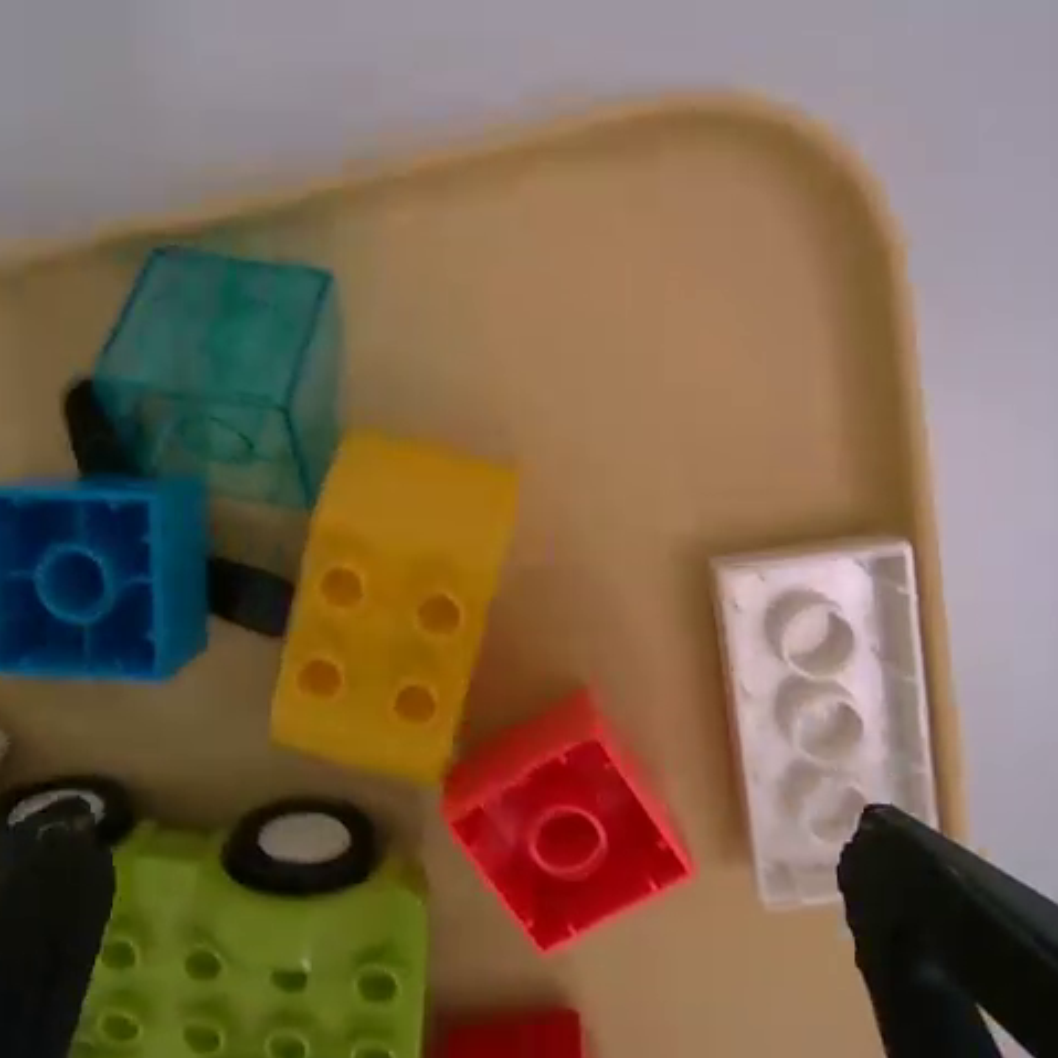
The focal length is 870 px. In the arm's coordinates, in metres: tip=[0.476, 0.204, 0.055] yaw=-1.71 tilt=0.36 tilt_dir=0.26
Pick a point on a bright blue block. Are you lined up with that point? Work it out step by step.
Bright blue block: pixel (93, 582)
Spot straight below the gripper: (525, 673)
Offset right in the picture ≈ -0.072 m
Offset up in the picture ≈ 0.020 m
Picture right, in the arm's axes = (cos(yaw), sin(yaw)) = (cos(-1.71), sin(-1.71)) = (-0.139, -0.990)
Picture up, in the arm's axes = (-sin(yaw), cos(yaw)) = (0.990, -0.139)
Move = offset right × picture right + offset up × picture up = -0.072 × (-0.139, -0.990) + 0.020 × (0.990, -0.139) = (0.030, 0.068) m
Target = tip + move = (0.476, 0.204) + (0.030, 0.068) = (0.506, 0.272) m
Length of the move = √(0.030² + 0.068²) = 0.074 m
Lined up (within 0.02 m)? 0.074 ≥ 0.02, so no
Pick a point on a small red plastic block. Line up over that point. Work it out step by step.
Small red plastic block: pixel (568, 818)
Spot straight below the gripper: (525, 673)
Offset right in the picture ≈ 0.009 m
Offset up in the picture ≈ -0.021 m
Picture right, in the arm's axes = (cos(yaw), sin(yaw)) = (cos(-1.71), sin(-1.71)) = (-0.139, -0.990)
Picture up, in the arm's axes = (-sin(yaw), cos(yaw)) = (0.990, -0.139)
Move = offset right × picture right + offset up × picture up = 0.009 × (-0.139, -0.990) + (-0.021) × (0.990, -0.139) = (-0.022, -0.006) m
Target = tip + move = (0.476, 0.204) + (-0.022, -0.006) = (0.454, 0.198) m
Length of the move = √((-0.022)² + (-0.006)²) = 0.023 m
Already lined up (within 0.02 m)? 0.023 ≥ 0.02, so no
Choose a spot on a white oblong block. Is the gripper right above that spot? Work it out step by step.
White oblong block: pixel (822, 718)
Spot straight below the gripper: (525, 673)
Offset right in the picture ≈ 0.053 m
Offset up in the picture ≈ -0.005 m
Picture right, in the arm's axes = (cos(yaw), sin(yaw)) = (cos(-1.71), sin(-1.71)) = (-0.139, -0.990)
Picture up, in the arm's axes = (-sin(yaw), cos(yaw)) = (0.990, -0.139)
Move = offset right × picture right + offset up × picture up = 0.053 × (-0.139, -0.990) + (-0.005) × (0.990, -0.139) = (-0.012, -0.052) m
Target = tip + move = (0.476, 0.204) + (-0.012, -0.052) = (0.464, 0.152) m
Length of the move = √((-0.012)² + (-0.052)²) = 0.053 m
Lined up (within 0.02 m)? 0.053 ≥ 0.02, so no
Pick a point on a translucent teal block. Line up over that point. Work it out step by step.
Translucent teal block: pixel (217, 367)
Spot straight below the gripper: (525, 673)
Offset right in the picture ≈ -0.047 m
Offset up in the picture ≈ 0.056 m
Picture right, in the arm's axes = (cos(yaw), sin(yaw)) = (cos(-1.71), sin(-1.71)) = (-0.139, -0.990)
Picture up, in the arm's axes = (-sin(yaw), cos(yaw)) = (0.990, -0.139)
Move = offset right × picture right + offset up × picture up = -0.047 × (-0.139, -0.990) + 0.056 × (0.990, -0.139) = (0.062, 0.039) m
Target = tip + move = (0.476, 0.204) + (0.062, 0.039) = (0.538, 0.243) m
Length of the move = √(0.062² + 0.039²) = 0.073 m
Already lined up (within 0.02 m)? 0.073 ≥ 0.02, so no
